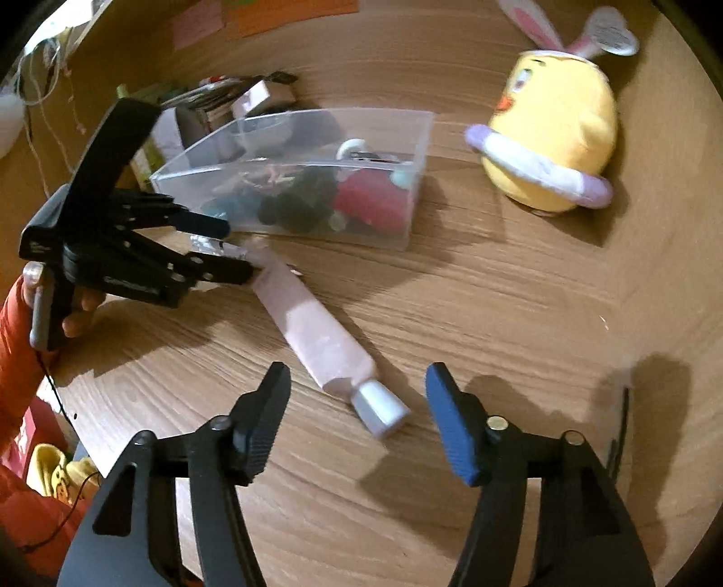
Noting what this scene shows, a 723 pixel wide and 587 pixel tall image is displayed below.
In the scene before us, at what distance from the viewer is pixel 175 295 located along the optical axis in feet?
0.43

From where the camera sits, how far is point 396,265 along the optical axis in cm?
20.1

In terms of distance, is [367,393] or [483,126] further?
[483,126]

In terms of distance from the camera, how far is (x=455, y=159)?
0.32 metres

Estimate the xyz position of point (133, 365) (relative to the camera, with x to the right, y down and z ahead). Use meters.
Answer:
(-0.173, 0.051, 0.160)

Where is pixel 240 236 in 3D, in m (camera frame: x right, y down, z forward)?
(-0.110, -0.060, 0.242)

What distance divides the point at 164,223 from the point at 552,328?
30.8cm

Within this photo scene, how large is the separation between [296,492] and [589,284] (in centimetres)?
25.6

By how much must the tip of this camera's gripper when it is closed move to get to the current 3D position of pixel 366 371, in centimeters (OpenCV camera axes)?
(0.3, 0.0, 0.8)

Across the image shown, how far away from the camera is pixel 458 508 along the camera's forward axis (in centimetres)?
9.9

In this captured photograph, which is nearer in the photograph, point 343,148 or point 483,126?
point 483,126

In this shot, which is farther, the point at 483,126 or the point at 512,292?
the point at 483,126

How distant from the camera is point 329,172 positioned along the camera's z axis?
167 millimetres

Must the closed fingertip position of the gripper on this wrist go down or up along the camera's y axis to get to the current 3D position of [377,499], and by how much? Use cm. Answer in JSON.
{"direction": "down", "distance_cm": 5.8}

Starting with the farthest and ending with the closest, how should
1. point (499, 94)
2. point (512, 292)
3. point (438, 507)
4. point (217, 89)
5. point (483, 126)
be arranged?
1. point (217, 89)
2. point (499, 94)
3. point (483, 126)
4. point (512, 292)
5. point (438, 507)

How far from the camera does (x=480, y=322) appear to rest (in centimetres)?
16.4

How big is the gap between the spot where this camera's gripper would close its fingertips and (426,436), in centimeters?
4.7

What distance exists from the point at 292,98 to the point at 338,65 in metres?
0.09

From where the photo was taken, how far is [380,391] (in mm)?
128

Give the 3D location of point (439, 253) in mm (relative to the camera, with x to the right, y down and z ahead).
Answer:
(63, -35, 206)

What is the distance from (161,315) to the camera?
7.45 inches

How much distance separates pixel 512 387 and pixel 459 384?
3.2 cm

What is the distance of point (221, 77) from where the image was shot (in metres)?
0.32

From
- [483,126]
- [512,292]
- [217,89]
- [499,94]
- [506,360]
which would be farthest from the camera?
[217,89]

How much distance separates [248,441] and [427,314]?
0.13m

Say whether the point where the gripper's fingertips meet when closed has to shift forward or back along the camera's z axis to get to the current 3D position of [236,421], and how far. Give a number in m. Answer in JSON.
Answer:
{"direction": "back", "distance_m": 0.057}

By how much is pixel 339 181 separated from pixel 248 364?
130 mm
